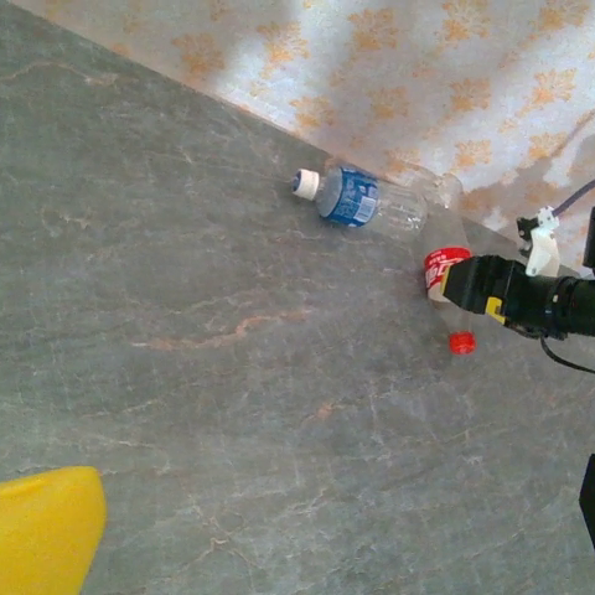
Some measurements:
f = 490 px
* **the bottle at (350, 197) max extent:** 0.164 m
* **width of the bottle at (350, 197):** 0.062 m
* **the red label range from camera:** 0.604 m
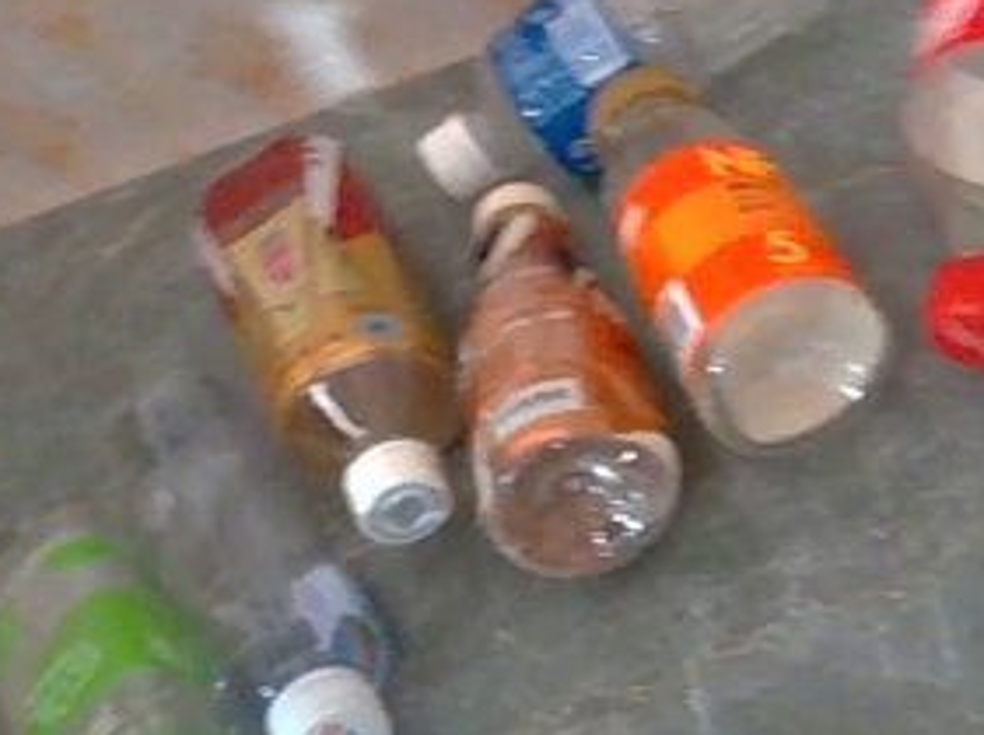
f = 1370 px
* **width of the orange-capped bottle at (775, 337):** 0.057 m
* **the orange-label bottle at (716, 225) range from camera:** 0.395 m
